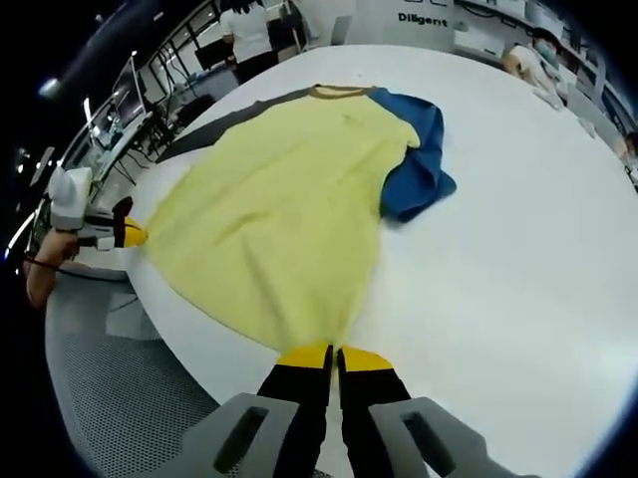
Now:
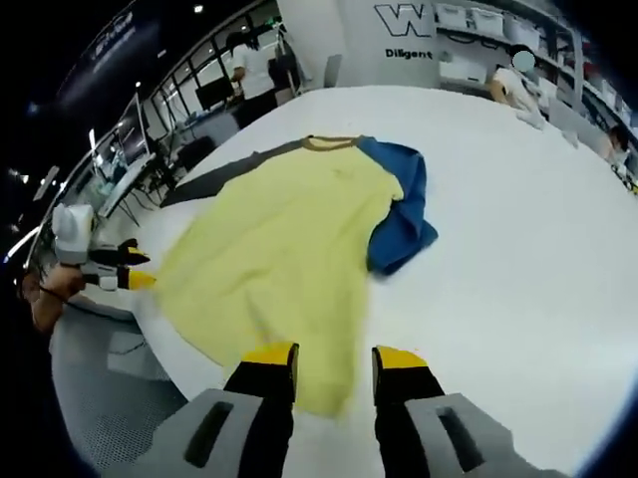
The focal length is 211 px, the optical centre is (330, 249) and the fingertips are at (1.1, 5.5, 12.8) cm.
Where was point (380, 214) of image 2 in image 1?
[394, 160]
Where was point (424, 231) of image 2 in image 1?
[441, 181]
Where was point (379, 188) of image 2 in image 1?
[393, 135]
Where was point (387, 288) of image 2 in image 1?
[400, 236]
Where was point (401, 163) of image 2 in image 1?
[416, 113]
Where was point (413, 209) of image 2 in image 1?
[429, 158]
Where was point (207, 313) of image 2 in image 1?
[202, 262]
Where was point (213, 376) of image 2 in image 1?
[208, 332]
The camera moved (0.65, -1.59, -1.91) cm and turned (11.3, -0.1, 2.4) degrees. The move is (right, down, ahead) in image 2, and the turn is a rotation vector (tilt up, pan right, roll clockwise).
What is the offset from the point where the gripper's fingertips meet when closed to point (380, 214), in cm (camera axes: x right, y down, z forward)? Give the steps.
Same point in image 1: (394, 160)
Lens distortion: too large to triangulate
Depth ≈ 23.4 cm
Right of the camera ≈ 5.7 cm
Down from the camera ≈ -4.0 cm
Offset = (right, down, depth) − fingertips = (5.7, -4.0, 23.4) − (1.1, 5.5, 12.8) = (4.6, -9.5, 10.6) cm
Between the fingers? no
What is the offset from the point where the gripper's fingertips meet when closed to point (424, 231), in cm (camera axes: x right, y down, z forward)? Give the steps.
Same point in image 1: (441, 181)
Lens distortion: too large to triangulate
Depth ≈ 20.9 cm
Right of the camera ≈ 10.0 cm
Down from the camera ≈ -1.9 cm
Offset = (right, down, depth) − fingertips = (10.0, -1.9, 20.9) − (1.1, 5.5, 12.8) = (8.9, -7.4, 8.1) cm
Between the fingers? no
